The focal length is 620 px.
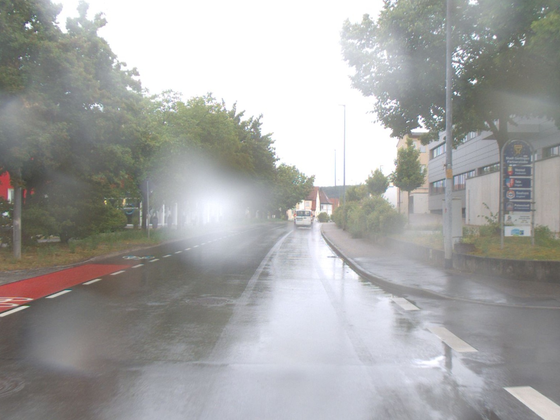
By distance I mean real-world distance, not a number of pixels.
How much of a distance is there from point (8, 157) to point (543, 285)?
1300cm

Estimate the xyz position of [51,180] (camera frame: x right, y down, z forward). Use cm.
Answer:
(-817, -99, 2253)

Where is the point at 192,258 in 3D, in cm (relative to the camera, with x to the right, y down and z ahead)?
(-589, 310, 4251)

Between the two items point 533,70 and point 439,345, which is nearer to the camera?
point 439,345

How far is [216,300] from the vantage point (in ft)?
35.8

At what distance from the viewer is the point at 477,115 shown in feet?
57.5

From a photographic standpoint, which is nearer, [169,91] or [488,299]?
[488,299]

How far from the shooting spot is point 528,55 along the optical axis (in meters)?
13.8

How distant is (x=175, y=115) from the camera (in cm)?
3076

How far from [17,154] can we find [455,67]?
1189cm

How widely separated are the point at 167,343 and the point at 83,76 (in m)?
10.8

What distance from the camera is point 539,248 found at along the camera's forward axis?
1331 cm

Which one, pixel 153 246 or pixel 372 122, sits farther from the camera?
pixel 153 246

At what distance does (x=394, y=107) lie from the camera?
1866 centimetres

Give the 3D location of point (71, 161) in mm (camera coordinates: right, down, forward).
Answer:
(-6344, -1397, 19133)

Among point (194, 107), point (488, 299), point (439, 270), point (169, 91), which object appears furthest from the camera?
point (194, 107)

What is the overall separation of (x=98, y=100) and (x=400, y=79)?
8459 millimetres

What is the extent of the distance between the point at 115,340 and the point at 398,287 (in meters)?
7.03

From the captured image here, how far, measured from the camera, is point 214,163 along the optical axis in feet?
112

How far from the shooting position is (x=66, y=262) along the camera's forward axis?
55.7 ft

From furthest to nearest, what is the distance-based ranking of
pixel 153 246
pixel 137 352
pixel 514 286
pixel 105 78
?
pixel 153 246 → pixel 105 78 → pixel 514 286 → pixel 137 352

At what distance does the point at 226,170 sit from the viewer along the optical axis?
37.3 metres

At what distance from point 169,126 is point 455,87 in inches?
707
